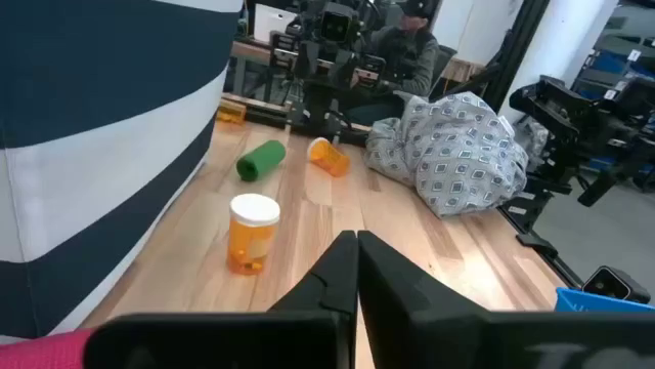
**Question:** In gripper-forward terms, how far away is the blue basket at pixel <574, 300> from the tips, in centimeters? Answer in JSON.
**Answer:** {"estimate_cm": 17.3}

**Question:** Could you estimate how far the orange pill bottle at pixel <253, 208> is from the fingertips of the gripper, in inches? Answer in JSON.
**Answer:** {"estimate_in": 8.5}

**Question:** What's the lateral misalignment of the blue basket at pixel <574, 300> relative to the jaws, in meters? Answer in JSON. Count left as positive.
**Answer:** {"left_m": -0.233}

